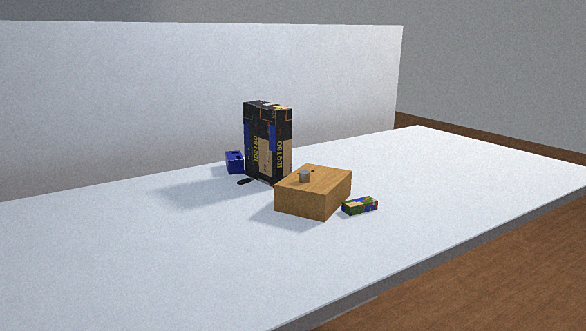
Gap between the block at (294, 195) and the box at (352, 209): 1.0 cm
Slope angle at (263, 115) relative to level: 90 deg
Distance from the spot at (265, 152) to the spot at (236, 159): 11.7 cm
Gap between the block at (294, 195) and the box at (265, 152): 3.7 cm
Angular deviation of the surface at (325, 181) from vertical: 90 deg
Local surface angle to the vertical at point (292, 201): 0 deg
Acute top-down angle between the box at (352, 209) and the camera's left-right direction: 28 deg
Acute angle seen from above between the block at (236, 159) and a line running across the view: 76 deg
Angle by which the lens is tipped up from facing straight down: 71 deg
